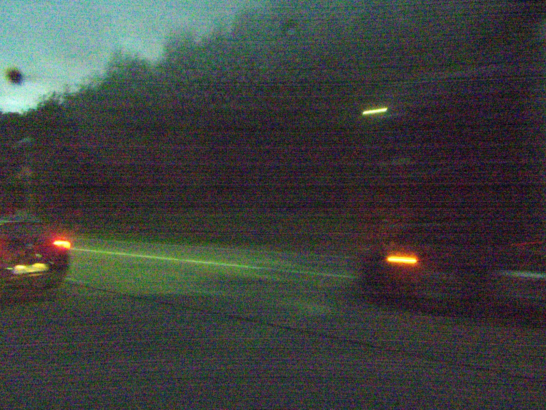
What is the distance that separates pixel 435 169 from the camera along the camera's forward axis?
5272mm

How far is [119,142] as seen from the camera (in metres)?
43.4

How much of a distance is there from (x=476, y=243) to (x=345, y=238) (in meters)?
8.36

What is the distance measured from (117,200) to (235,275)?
1198 inches

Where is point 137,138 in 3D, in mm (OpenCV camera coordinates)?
(-14098, -6642, 34797)

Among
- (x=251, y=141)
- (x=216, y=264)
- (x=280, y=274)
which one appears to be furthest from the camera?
(x=251, y=141)

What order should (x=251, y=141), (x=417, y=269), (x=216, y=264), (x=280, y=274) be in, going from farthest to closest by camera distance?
(x=251, y=141) > (x=216, y=264) > (x=280, y=274) > (x=417, y=269)

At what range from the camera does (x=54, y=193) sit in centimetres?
3819

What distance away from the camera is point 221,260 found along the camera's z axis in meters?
11.1

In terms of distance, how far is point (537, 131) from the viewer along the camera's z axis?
4.48m

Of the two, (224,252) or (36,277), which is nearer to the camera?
(36,277)

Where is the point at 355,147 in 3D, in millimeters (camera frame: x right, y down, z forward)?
(5644, -3795, 23132)

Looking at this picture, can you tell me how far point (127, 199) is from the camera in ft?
116

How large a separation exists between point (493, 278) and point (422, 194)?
4.83 feet

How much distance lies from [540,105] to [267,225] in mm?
16110

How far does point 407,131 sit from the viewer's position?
19.6 ft

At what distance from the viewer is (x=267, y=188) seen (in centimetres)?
2472

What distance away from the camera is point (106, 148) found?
3866 centimetres

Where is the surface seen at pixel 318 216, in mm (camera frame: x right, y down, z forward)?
(2686, 664, 19649)

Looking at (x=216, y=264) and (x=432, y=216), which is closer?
(x=432, y=216)

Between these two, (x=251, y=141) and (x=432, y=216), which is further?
(x=251, y=141)

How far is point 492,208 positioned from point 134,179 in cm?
3758

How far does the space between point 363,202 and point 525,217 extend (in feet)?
55.1
